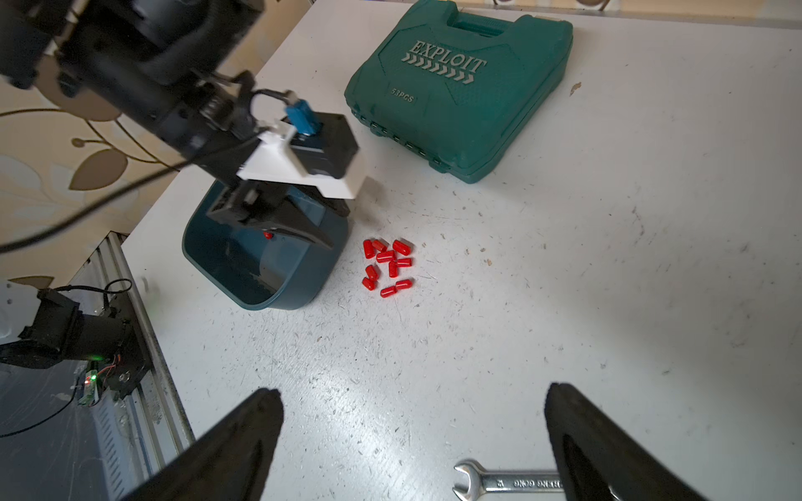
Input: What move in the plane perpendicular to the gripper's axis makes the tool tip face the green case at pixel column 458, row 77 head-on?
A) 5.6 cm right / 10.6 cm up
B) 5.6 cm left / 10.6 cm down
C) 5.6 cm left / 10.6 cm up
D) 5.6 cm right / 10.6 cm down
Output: A)
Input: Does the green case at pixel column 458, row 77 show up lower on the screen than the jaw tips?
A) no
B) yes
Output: A)
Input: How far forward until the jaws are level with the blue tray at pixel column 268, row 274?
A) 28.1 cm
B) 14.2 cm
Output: A)
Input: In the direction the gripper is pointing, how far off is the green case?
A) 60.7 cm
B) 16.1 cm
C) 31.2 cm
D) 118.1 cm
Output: C)
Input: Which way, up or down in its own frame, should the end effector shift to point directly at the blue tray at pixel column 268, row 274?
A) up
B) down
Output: B)
